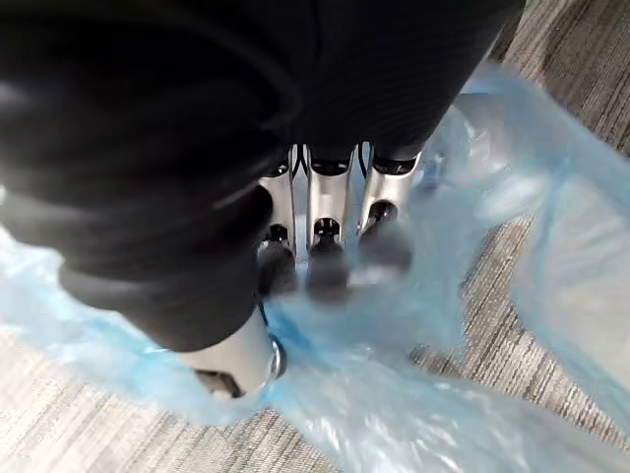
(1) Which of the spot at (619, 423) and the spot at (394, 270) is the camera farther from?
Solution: The spot at (619, 423).
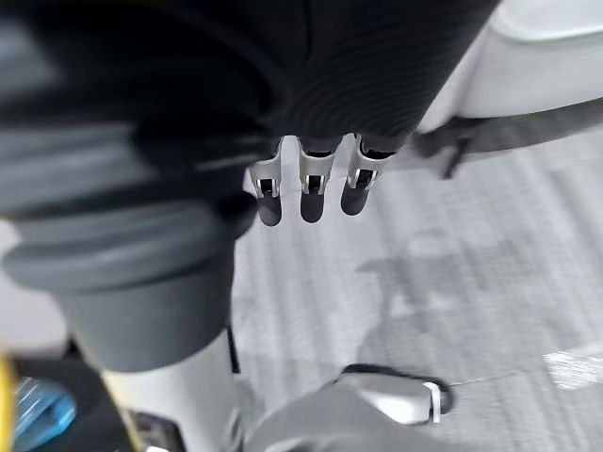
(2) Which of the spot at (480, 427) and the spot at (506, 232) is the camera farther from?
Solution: The spot at (506, 232).
